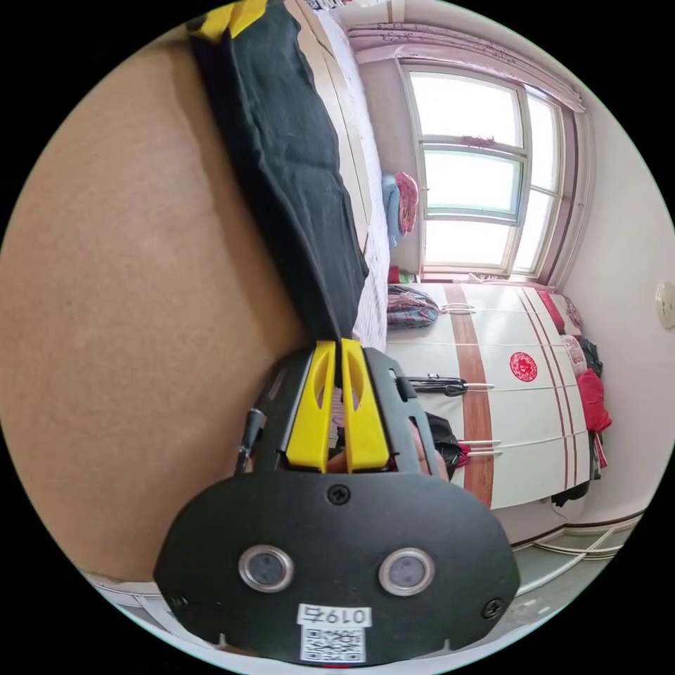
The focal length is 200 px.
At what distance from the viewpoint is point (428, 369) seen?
7.211ft

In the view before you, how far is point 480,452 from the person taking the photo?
1.402 metres

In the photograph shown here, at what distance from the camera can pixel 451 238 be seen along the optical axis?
2.908 m

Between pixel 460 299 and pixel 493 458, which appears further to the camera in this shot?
pixel 460 299

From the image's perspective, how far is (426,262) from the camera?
3.418 m

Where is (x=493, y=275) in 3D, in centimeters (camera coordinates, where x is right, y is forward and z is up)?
(311.3, 306.1, 133.9)

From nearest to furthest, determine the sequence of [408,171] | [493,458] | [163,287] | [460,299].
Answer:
[163,287], [493,458], [408,171], [460,299]

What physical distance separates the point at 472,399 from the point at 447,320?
1.183 m

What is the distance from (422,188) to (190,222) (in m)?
3.266

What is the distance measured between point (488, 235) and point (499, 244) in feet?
1.087

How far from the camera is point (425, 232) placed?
2.797m

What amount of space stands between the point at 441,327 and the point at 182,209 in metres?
2.876

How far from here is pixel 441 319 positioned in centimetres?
257.6

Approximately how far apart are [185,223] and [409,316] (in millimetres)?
2547

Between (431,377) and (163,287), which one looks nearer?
(163,287)

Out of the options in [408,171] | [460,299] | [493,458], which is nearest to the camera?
[493,458]

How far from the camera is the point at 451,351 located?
7.374 ft

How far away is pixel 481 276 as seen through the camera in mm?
3090

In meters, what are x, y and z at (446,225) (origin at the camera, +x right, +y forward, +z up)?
(1.884, 2.739, 2.015)

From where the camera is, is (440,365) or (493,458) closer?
(493,458)

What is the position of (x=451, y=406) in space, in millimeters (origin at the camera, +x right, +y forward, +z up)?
(1228, 1861, -687)

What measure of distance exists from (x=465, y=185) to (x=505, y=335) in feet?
7.811

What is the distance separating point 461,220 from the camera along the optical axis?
8.366ft
